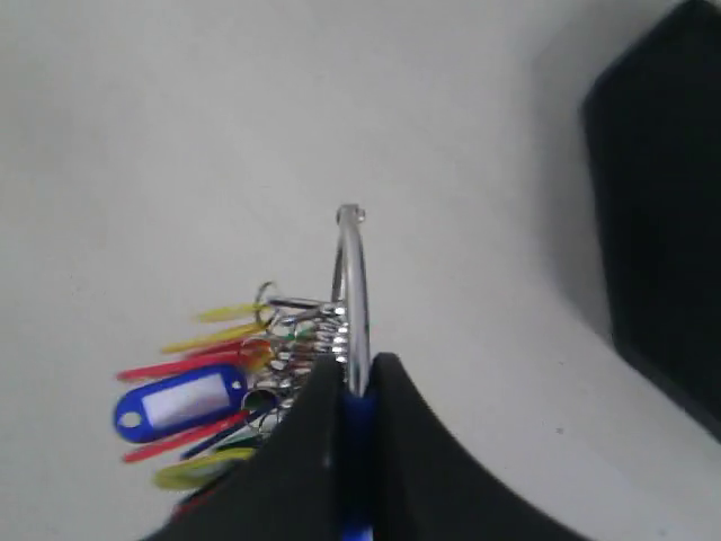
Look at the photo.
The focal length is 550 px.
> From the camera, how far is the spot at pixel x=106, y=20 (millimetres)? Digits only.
464
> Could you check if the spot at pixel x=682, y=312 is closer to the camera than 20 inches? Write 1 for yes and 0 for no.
1
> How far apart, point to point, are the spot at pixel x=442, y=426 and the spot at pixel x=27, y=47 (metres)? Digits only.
0.509
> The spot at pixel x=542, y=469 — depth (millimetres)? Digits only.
328
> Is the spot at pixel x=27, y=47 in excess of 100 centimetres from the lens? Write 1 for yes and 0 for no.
0
